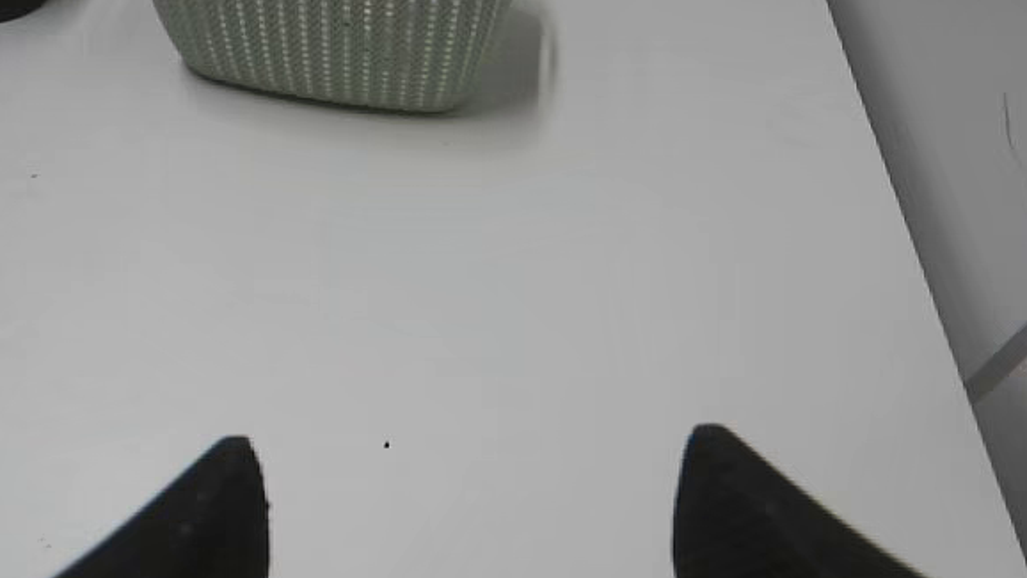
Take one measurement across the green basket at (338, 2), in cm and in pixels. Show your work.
Actual size ≈ 18.1 cm
Edges: (160, 17), (505, 17)
Apparent size = 505 − 160 = 345 px
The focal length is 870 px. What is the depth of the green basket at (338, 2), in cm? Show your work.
Distance = focal length × actual size ÷ apparent size = 870 × 18.1 ÷ 345 = 45.6 cm
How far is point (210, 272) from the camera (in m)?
0.412
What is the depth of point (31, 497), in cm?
33.7
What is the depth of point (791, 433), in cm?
39.2
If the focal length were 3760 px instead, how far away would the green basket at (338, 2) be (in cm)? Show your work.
Distance = focal length × actual size ÷ apparent size = 3760 × 18.1 ÷ 345 = 197.3 cm
